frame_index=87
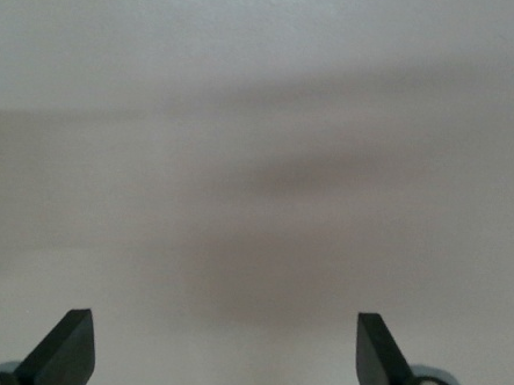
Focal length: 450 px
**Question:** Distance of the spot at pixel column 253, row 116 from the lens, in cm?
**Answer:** 49.0 cm

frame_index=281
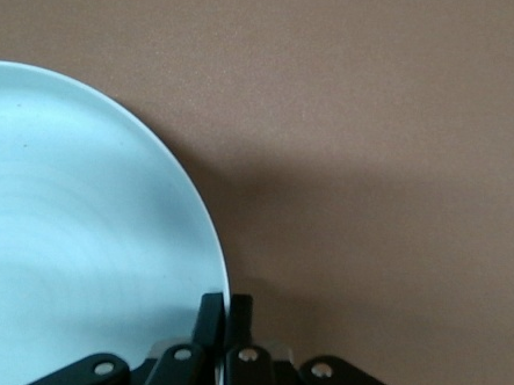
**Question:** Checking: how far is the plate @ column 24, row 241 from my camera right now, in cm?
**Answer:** 19.0 cm

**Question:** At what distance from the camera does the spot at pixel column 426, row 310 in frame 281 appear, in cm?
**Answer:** 19.7 cm

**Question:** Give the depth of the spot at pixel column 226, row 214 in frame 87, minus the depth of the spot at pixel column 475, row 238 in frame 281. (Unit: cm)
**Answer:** 34.3 cm

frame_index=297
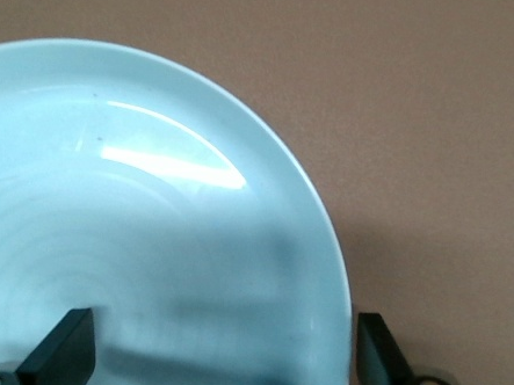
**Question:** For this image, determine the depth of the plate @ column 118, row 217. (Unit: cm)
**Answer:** 15.8 cm

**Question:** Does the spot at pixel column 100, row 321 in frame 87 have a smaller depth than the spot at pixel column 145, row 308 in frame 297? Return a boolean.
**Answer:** False

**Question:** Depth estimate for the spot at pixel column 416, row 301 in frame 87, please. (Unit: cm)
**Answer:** 56.0 cm

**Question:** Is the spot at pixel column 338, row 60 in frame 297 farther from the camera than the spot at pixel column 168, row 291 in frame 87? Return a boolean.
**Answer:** False

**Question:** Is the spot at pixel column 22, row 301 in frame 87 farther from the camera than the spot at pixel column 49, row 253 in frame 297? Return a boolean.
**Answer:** True

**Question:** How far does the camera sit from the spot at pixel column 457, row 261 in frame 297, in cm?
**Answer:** 16.5 cm

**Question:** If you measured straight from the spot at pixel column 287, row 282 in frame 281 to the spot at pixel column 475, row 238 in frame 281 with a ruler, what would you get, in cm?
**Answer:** 8.3 cm

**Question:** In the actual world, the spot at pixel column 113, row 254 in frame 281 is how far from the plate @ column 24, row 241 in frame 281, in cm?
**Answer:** 3.8 cm

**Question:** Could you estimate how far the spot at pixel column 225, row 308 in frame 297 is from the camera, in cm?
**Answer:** 15.9 cm

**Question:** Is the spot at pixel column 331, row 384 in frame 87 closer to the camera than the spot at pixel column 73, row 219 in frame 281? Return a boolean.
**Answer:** False

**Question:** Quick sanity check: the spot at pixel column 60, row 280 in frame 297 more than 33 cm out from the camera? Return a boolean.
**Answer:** False

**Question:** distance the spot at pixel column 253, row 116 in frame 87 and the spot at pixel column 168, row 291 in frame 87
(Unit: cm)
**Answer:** 25.3 cm

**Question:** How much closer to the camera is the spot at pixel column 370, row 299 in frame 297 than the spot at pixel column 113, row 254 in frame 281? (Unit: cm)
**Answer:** 2.5 cm

